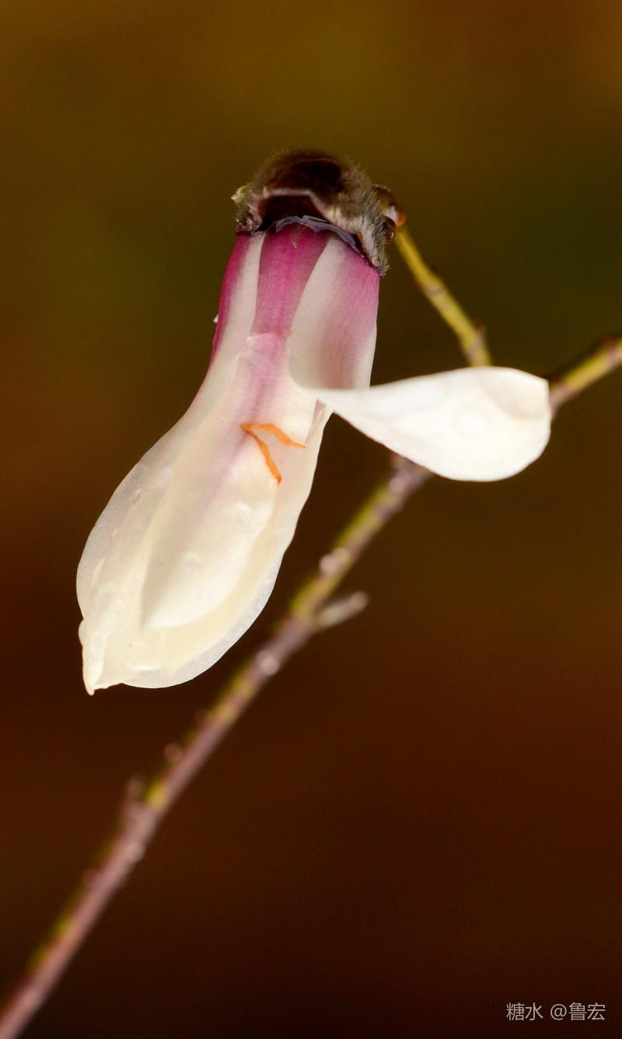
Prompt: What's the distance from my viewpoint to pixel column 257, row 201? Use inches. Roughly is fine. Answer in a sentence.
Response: Its depth is about 7 inches.

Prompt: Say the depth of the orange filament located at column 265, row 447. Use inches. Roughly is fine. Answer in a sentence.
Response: I'd estimate 7 inches.

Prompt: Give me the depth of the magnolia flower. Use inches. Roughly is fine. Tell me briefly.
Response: Estimated at 7 inches.

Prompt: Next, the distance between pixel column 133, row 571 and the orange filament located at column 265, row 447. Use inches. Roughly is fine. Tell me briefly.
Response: Just about 1 inch.

